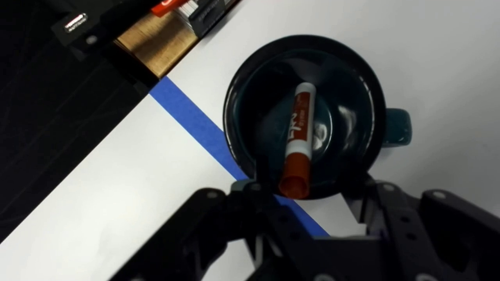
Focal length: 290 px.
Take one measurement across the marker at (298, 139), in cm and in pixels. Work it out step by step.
Physical size: about 1.5 cm
Edges: (287, 139), (311, 141)
Apparent size = sqrt((311 - 287)^2 + (141 - 139)^2) = 24 px
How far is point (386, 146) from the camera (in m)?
0.20
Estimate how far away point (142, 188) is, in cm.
26.7
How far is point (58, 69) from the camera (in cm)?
106.4
